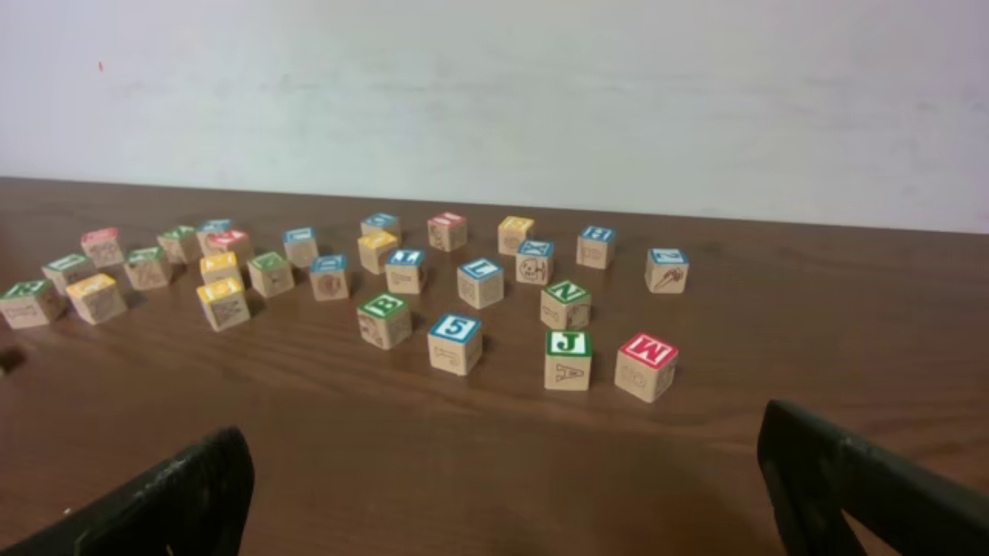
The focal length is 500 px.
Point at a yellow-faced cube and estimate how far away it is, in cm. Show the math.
Location: (95, 294)
Edges: (87, 279), (107, 320)
Span in pixels = √((107 − 87)² + (320 − 279)²) = 46 px
Real span ≈ 4.0 cm
Depth = focal length × real span ÷ span in pixels = 500 × 4.0 ÷ 46 = 43.5 cm
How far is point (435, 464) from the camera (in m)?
0.298
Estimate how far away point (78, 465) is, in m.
0.304
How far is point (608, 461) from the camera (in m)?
0.296
